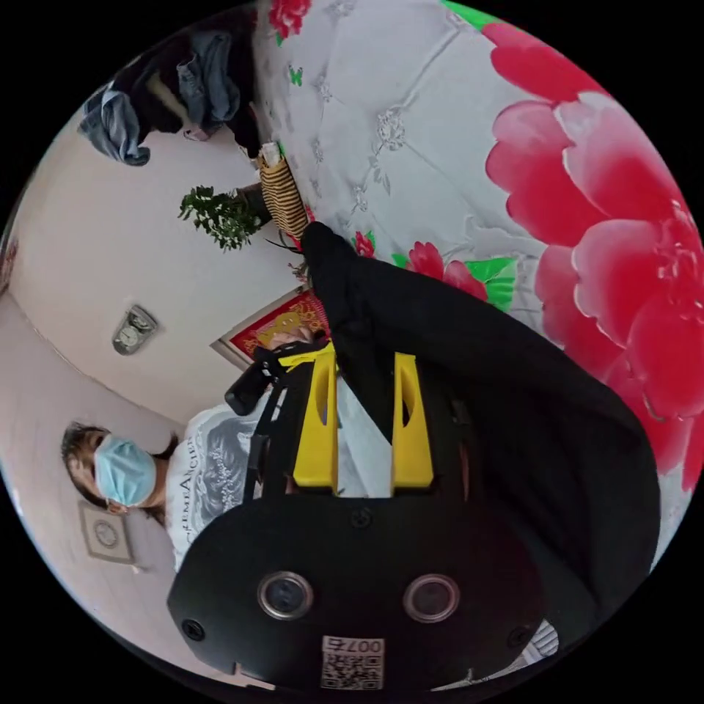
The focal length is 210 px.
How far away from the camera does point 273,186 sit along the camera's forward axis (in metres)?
0.413

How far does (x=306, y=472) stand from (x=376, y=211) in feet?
0.750

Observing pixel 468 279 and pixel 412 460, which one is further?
pixel 468 279

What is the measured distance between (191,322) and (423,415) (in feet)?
5.990

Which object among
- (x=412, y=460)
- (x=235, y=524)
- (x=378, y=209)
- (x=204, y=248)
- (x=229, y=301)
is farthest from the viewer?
(x=229, y=301)

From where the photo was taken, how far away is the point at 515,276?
83mm

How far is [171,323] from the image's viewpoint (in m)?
1.213

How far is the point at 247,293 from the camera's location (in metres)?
1.353

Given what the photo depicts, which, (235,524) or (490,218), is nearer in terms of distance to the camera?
(235,524)

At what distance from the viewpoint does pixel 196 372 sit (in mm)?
1717

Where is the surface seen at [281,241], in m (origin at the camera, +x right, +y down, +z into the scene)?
(-0.423, -0.678, 1.027)

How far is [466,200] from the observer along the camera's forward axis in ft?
0.271

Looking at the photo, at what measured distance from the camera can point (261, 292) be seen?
139.5 centimetres

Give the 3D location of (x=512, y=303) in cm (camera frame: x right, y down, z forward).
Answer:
(9.0, -3.2, 9.5)

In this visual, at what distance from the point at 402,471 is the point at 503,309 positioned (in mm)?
110

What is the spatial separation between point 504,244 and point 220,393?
2.666 m

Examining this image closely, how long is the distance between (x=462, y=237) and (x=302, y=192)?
48.4 centimetres

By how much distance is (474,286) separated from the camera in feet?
0.394

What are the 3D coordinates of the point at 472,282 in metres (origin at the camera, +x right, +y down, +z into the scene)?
(0.079, -0.052, 0.120)

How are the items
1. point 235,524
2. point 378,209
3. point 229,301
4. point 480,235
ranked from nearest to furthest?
point 235,524
point 480,235
point 378,209
point 229,301

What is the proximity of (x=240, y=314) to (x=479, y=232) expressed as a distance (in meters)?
1.721

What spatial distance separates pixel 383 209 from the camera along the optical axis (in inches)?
6.55

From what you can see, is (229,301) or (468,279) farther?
(229,301)
